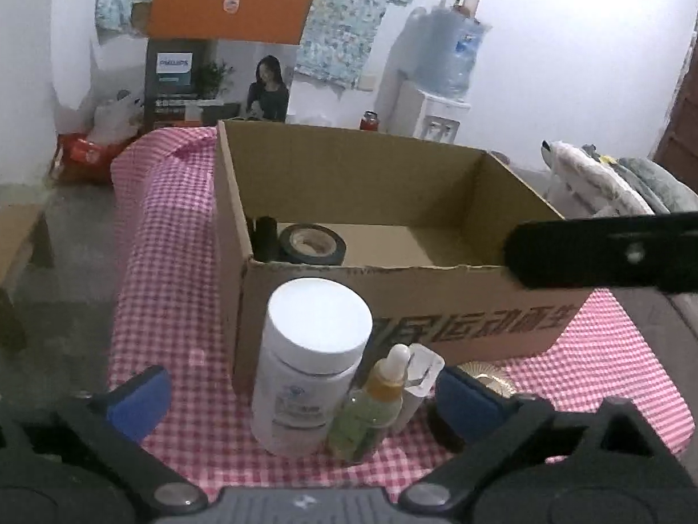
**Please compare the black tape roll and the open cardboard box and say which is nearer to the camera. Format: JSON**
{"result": "open cardboard box"}

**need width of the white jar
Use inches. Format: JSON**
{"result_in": 2}

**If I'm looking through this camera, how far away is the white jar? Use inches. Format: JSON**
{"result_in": 8}

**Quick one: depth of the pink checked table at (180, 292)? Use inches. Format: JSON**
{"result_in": 14}

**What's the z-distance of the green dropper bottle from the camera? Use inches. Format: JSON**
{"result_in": 9}

